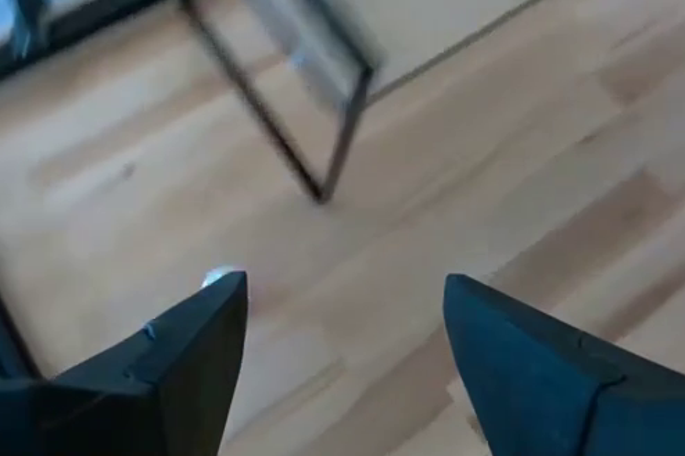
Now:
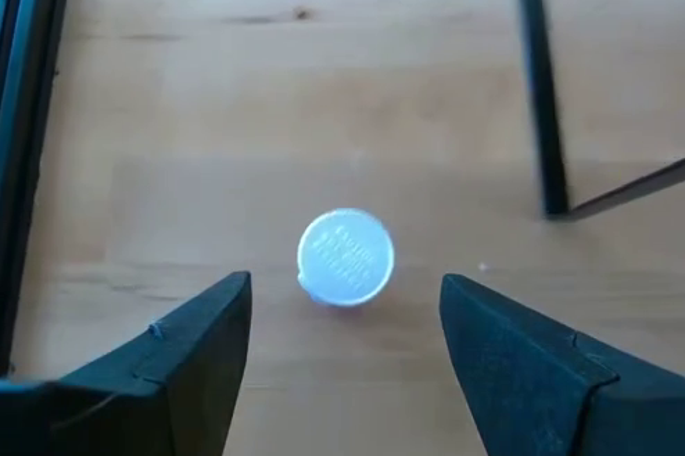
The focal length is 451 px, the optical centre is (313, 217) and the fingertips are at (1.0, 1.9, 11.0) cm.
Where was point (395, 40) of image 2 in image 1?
[191, 156]
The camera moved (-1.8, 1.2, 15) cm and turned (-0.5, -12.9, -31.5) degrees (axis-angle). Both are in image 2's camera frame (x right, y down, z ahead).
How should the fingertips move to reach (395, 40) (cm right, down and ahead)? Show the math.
Same point in image 1: (191, 156)
Lens distortion: small
With the camera's turn undone = (191, 156) rotated by (0.5, 12.9, 31.5) degrees = (340, 127)
Disparity in y = 127 − 40 = 87 px
Pixels from centre = 127 − 217 = -90 px
Depth = (focal length × move down − pixels from centre × move ahead) / disparity = (451 × 1.2 − (-90) × 15) / 87 = (541.2 − (-1350)) / 87 = 1891.2 / 87 = 21.7 cm
Right of the camera = (x − centre x) × depth / focal length = (395 − 313) × 21.7 / 451 = 3.9 cm
Down from the camera = (y − centre y) × depth / focal length = (40 − 217) × 21.7 / 451 = -8.5 cm
From the fingertips = (right, down, depth) − fingertips = (3.9, -8.5, 21.7) − (1.0, 1.9, 11.0) = (2.9, -10.4, 10.7) cm
Would closing now pinch that exact spot? no
